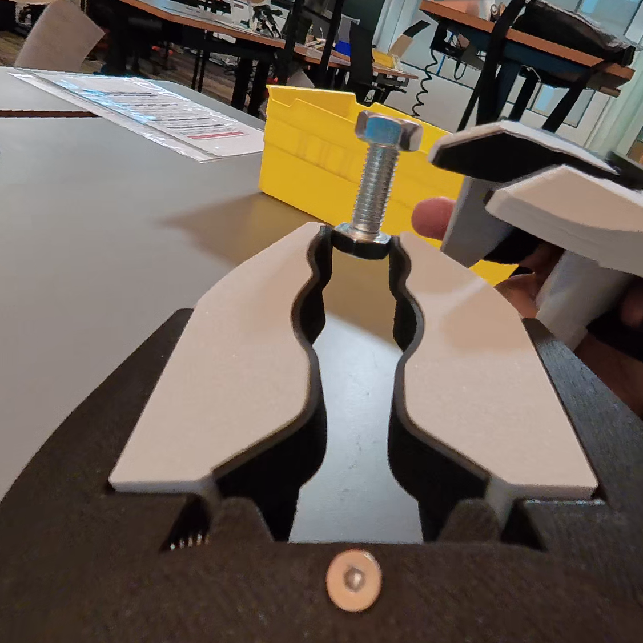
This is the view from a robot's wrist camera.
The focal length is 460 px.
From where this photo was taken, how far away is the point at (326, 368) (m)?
0.273 meters
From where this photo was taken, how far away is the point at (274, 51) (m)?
2.711 meters
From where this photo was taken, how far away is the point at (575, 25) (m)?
1.283 meters
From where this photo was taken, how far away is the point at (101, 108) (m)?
0.545 meters
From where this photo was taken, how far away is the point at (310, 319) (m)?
0.106 meters
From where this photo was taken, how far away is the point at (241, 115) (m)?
0.735 meters
